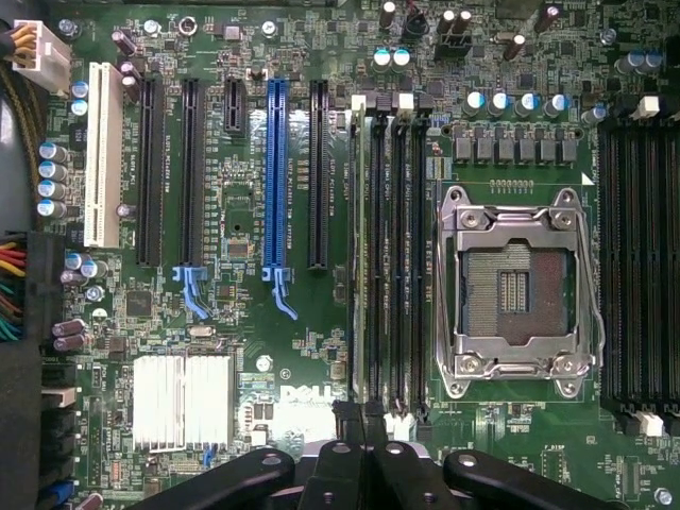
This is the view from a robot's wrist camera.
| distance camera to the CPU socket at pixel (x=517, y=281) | 8 inches |
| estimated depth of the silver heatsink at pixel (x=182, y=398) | 8 inches |
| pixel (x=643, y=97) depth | 8 inches |
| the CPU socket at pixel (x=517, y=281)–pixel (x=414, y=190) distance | 3 inches |
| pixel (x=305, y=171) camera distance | 8 inches |
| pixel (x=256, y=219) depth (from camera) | 8 inches |
